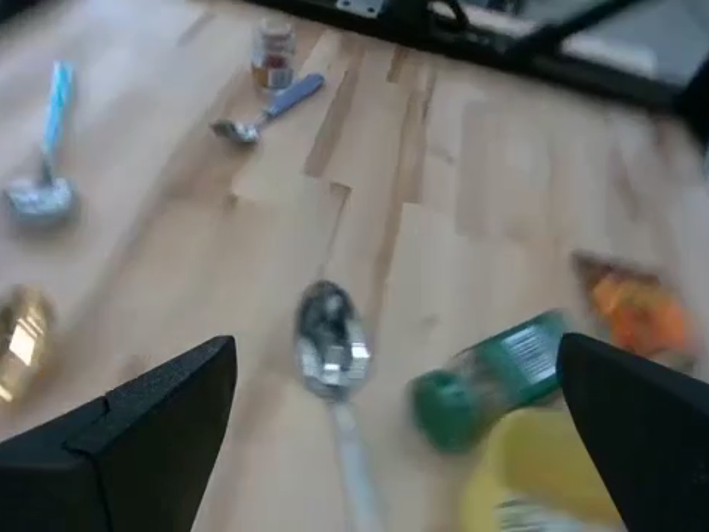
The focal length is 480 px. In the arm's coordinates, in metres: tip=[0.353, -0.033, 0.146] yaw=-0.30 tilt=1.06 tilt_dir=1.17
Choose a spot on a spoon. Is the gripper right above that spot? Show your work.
Spoon: at (333, 343)
Spot straight below the gripper: (314, 523)
Offset right in the picture ≈ 0.004 m
Offset up in the picture ≈ 0.089 m
Picture right, in the arm's axes = (cos(yaw), sin(yaw)) = (cos(-0.30), sin(-0.30)) = (0.955, -0.296)
Picture up, in the arm's axes = (-sin(yaw), cos(yaw)) = (0.296, 0.955)
Move = offset right × picture right + offset up × picture up = 0.004 × (0.955, -0.296) + 0.089 × (0.296, 0.955) = (0.030, 0.084) m
New position = tip + move = (0.353, -0.033) + (0.030, 0.084) = (0.383, 0.051) m
Length of the move = √(0.030² + 0.084²) = 0.089 m
Lined up (within 0.02 m)? 0.089 ≥ 0.02, so no
